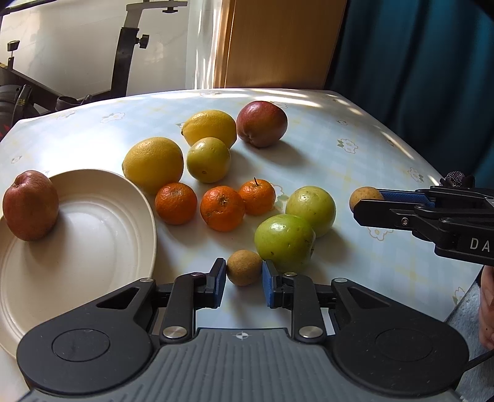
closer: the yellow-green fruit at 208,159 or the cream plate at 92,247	the cream plate
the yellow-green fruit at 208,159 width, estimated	5 cm
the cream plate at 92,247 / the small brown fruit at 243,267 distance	14 cm
